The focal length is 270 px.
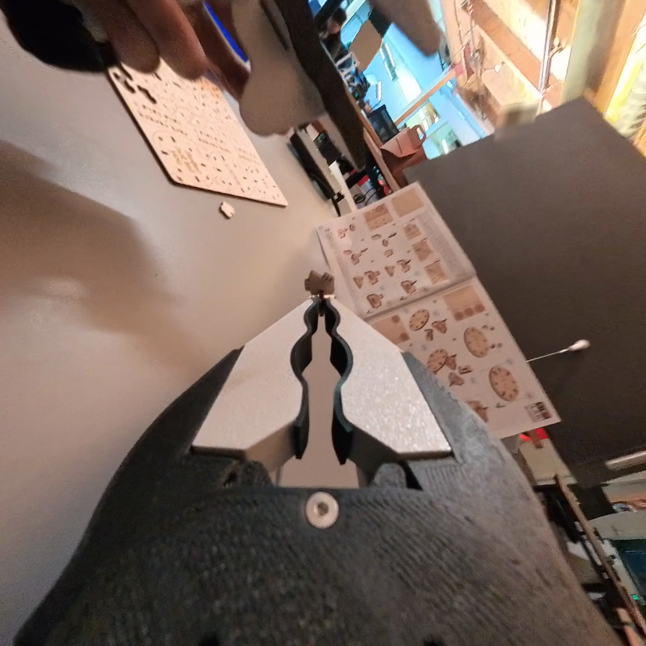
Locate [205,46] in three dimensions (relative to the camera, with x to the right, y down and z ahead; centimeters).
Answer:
(-6.5, -15.3, 15.1)

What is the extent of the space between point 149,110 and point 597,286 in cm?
51.1

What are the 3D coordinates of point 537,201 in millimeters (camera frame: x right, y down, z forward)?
(296, -169, 375)

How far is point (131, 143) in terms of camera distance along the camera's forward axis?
0.676 ft

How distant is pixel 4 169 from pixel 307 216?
0.336 meters

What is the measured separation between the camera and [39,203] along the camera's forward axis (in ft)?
0.455

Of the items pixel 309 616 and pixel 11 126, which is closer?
pixel 309 616

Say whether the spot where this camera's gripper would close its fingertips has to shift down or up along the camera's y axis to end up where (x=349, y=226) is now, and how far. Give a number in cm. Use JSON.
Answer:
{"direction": "up", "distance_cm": 13.5}

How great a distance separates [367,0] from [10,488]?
22.672 feet

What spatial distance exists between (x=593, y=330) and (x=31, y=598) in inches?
18.66

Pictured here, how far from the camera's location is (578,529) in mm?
2881

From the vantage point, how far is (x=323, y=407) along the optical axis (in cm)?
24.6

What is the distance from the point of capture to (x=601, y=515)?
9.989 feet

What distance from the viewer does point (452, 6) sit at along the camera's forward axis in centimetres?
498.8

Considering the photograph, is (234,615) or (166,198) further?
(166,198)

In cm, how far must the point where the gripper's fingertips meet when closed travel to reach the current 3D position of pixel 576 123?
52.5

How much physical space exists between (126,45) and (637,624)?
381.6 cm

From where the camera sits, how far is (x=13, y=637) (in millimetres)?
81

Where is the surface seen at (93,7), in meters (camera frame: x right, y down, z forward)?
(-0.093, -0.128, 0.110)

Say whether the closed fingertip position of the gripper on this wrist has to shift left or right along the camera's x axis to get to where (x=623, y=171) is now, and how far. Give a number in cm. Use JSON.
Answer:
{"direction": "right", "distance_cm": 39.9}

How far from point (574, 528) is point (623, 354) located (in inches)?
159.97

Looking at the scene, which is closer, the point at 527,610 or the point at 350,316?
the point at 527,610

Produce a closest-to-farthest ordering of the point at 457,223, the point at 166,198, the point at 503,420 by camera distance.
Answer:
the point at 166,198
the point at 503,420
the point at 457,223

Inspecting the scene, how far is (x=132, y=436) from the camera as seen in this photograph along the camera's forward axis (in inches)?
4.95

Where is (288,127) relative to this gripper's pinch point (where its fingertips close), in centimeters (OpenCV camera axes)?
(-2.0, -10.2, 0.9)

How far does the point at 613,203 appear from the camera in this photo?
1.150 ft

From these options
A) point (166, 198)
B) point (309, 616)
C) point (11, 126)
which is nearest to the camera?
point (309, 616)
